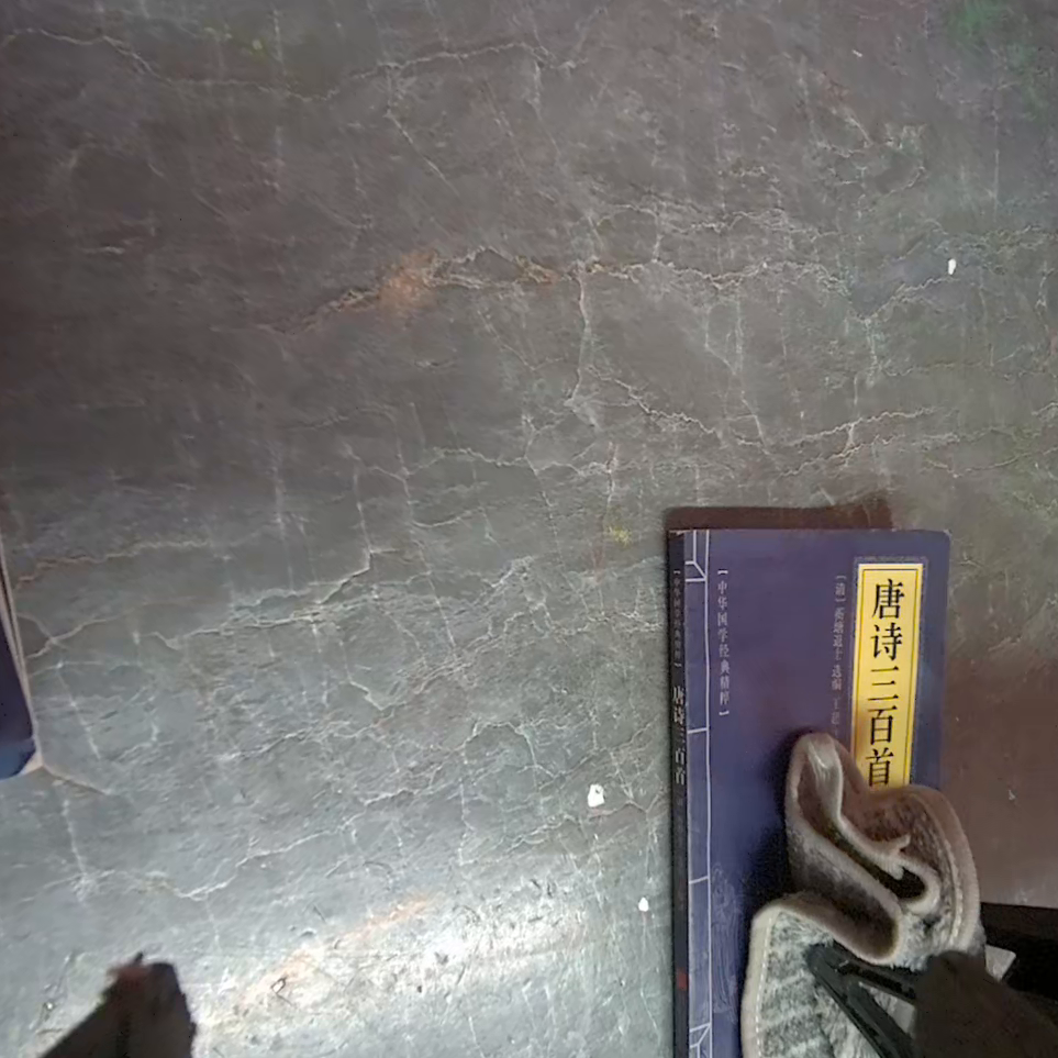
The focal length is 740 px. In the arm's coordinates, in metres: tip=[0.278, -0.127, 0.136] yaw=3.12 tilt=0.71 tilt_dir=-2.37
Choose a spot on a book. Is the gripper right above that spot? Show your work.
Book: pixel (773, 661)
Where the gripper would land: (318, 780)
Offset right in the image: about 0.163 m
Offset up in the image: about 0.023 m
Image right, in the arm's axes = (cos(yaw), sin(yaw)) = (cos(3.12), sin(3.12)) = (-1.000, 0.022)
Image up, in the arm's axes = (-sin(yaw), cos(yaw)) = (-0.022, -1.000)
Move = offset right * image right + offset up * image up = 0.163 * (-1.000, 0.022) + 0.023 * (-0.022, -1.000) = (-0.164, -0.019) m
New position = tip + move = (0.278, -0.127) + (-0.164, -0.019) = (0.114, -0.146) m
Distance to move = sqrt((-0.164)^2 + (-0.019)^2) = 0.165 m
Lined up (within 0.02 m)? 0.165 >= 0.02, so no
